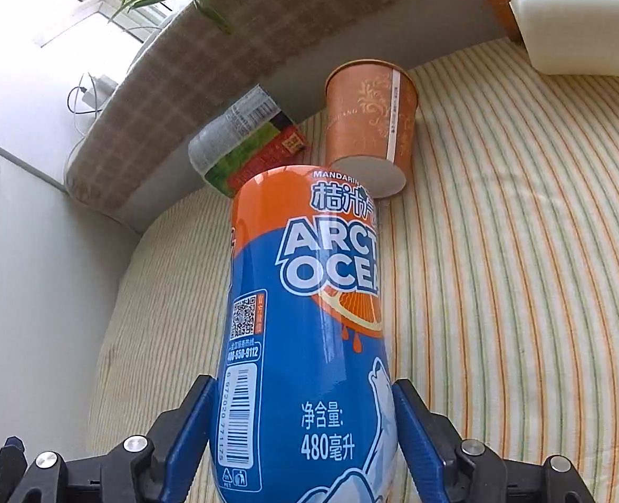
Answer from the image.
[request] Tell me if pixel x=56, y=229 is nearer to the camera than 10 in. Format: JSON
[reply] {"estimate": false}
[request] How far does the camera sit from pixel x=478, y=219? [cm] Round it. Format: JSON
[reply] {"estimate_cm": 17}
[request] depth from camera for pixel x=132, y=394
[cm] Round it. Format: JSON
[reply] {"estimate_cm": 31}
